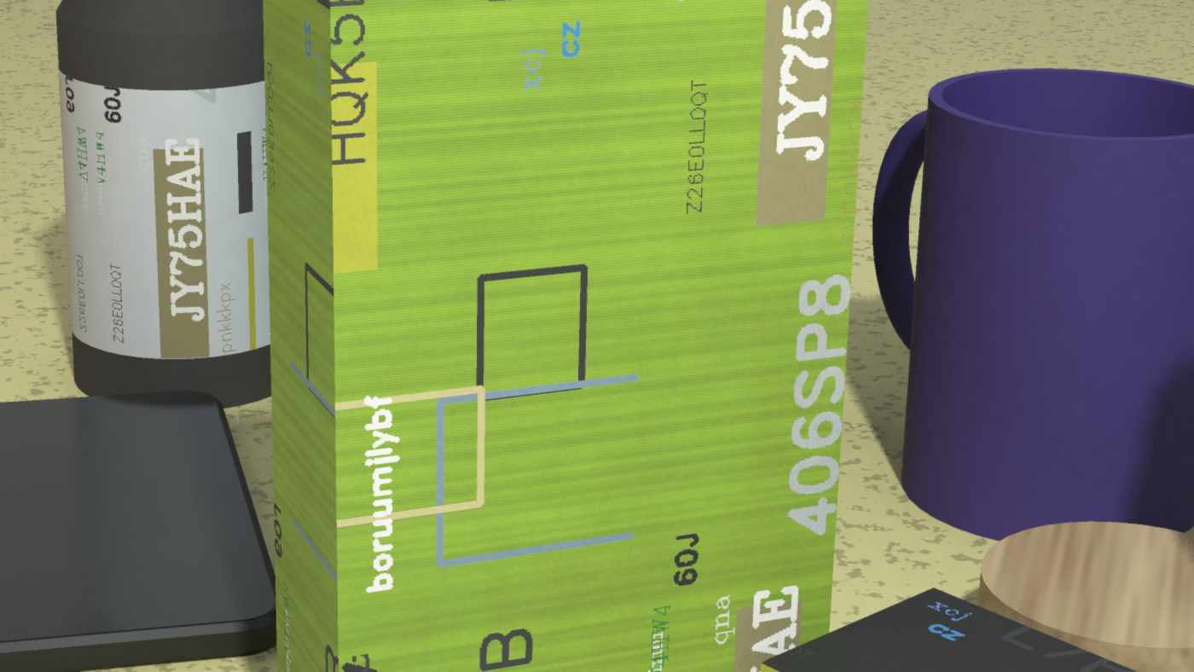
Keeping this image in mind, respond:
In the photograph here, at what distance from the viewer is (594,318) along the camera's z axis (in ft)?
1.273

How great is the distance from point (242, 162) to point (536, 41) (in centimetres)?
25.3

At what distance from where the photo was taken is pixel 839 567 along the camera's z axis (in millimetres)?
539

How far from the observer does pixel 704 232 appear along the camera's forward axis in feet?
1.284

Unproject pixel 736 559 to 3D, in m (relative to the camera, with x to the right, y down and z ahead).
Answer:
(0.025, 0.040, 0.414)

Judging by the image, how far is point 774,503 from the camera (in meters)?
0.414

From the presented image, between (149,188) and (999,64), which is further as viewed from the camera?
(999,64)

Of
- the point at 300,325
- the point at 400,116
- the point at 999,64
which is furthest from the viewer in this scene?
the point at 999,64

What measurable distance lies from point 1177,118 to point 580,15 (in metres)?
0.252

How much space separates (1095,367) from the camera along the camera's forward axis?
53.6 cm

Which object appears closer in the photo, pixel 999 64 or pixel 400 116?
pixel 400 116

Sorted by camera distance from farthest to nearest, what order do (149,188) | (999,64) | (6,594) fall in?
1. (999,64)
2. (149,188)
3. (6,594)

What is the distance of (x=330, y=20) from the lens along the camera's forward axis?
1.163ft

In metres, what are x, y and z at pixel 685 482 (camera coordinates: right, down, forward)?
(0.015, 0.025, 0.405)

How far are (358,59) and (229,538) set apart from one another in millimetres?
194

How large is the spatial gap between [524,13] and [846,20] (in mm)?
57

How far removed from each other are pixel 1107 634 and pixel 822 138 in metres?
0.126

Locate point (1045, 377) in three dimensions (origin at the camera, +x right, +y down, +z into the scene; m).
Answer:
(0.103, 0.009, 0.539)

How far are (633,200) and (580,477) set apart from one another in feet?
0.159

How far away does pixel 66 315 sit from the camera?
0.697 metres

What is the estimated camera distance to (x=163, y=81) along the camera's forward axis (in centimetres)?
59.4

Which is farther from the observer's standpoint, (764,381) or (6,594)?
(6,594)

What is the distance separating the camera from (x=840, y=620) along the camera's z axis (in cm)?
51.2
